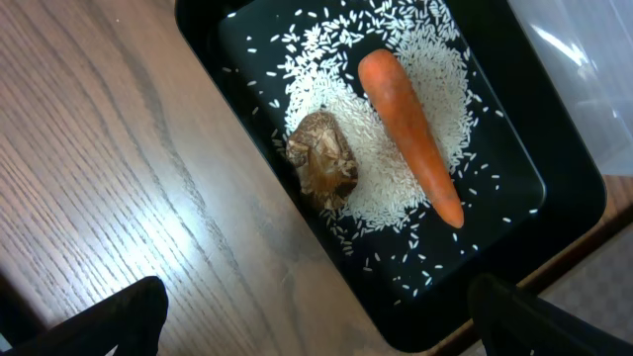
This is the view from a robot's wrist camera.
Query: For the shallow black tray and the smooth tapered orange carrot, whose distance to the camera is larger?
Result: shallow black tray
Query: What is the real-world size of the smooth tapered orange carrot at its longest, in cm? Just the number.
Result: 13.7
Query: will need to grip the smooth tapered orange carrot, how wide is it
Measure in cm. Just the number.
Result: 2.3
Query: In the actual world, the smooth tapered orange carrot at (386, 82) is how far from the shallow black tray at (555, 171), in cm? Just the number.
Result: 15.4
